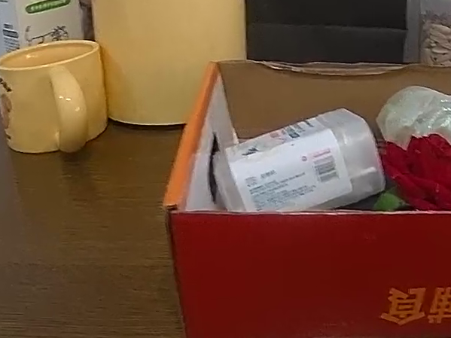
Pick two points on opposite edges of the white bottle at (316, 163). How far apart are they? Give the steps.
Actual span ~ 8.5 cm
Opposite edges: (215, 189), (377, 148)
Span in the image = sqrt((377 - 215)**2 + (189 - 148)**2) = 167 px
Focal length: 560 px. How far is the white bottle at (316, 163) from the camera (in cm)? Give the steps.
Distance from the camera = focal length * actual span / span in the image = 560 * 8.5 / 167 = 28.5 cm
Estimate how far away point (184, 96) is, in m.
0.467
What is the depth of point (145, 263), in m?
0.307
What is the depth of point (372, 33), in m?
0.559
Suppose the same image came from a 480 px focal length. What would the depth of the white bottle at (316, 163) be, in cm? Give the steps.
Distance from the camera = focal length * actual span / span in the image = 480 * 8.5 / 167 = 24.4 cm
